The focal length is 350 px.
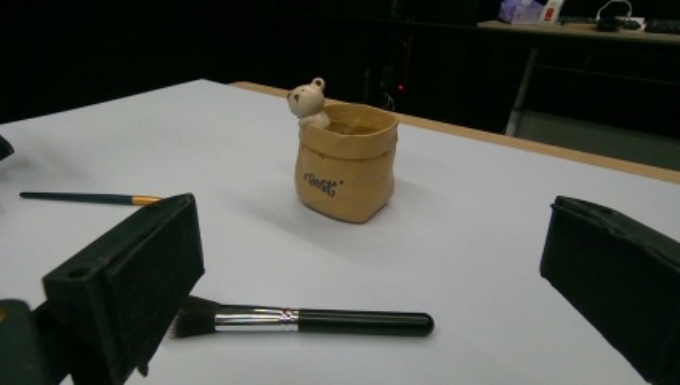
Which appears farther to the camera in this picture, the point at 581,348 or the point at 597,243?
the point at 581,348

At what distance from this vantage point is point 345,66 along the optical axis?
157.8 centimetres

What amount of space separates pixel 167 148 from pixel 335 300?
12.05 inches

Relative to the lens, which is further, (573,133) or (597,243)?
(573,133)

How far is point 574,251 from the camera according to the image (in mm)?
80

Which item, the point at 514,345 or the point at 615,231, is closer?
the point at 615,231

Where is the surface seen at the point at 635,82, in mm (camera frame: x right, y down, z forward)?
(1141, -422, 1331)

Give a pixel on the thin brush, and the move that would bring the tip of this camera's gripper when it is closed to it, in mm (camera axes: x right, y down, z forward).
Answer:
(89,198), offset (-230, -1, 193)

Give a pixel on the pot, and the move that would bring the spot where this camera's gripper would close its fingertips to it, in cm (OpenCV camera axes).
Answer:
[345, 164], offset (-0.4, -2.7, 14.3)

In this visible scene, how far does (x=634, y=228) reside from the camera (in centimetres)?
6.9

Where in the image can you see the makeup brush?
(321, 320)

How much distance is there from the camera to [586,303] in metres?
0.08

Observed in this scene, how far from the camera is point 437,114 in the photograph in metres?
1.83

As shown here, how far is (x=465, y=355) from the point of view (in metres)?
0.18

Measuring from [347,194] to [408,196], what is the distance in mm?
78

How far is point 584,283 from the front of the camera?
0.256 ft

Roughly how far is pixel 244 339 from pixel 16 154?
383 millimetres

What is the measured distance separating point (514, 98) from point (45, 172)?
171.7 cm

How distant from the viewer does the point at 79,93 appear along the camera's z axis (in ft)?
3.53

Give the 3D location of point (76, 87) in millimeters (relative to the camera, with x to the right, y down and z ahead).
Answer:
(-807, -322, 1062)
